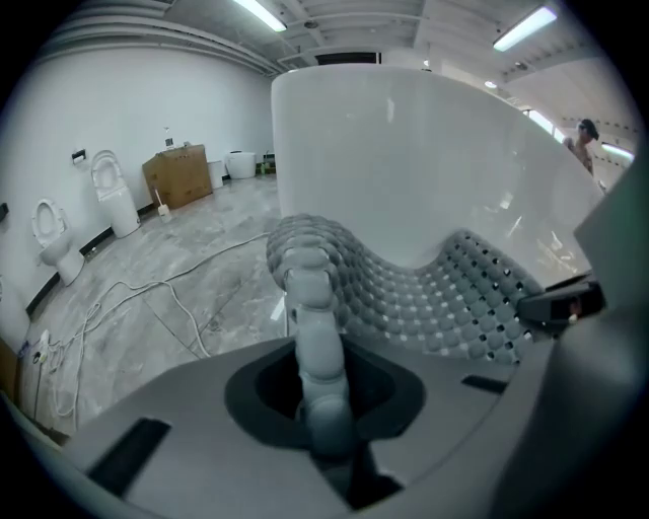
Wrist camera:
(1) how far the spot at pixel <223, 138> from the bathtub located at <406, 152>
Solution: 3312 mm.
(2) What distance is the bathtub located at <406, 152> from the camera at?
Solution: 213 mm.
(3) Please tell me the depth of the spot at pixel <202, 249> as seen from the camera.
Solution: 640 mm.
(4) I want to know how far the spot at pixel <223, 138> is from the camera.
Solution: 2010 mm.
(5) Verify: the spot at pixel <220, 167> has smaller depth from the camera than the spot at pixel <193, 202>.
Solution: No.
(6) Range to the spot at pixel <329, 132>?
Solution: 233 mm.
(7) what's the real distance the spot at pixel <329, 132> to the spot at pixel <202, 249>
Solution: 757 mm.
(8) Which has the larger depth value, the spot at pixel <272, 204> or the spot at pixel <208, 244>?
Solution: The spot at pixel <272, 204>.
